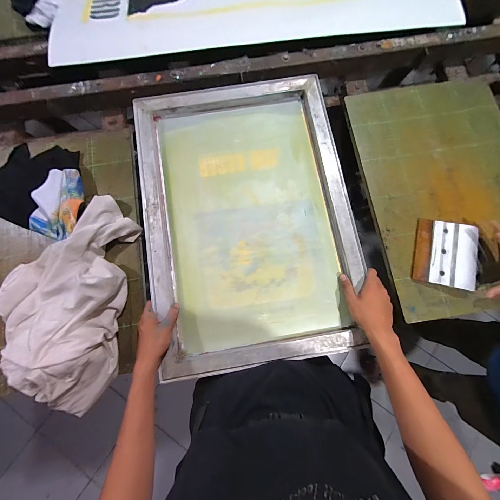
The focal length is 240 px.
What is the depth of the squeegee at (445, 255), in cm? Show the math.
Edges: (450, 222), (443, 286)
True span ~ 14.8 cm
Span in the image = sqrt((450 - 443)**2 + (286 - 222)**2) = 64 px
Depth = focal length * true span / span in the image = 240 * 14.8 / 64 = 55.5 cm
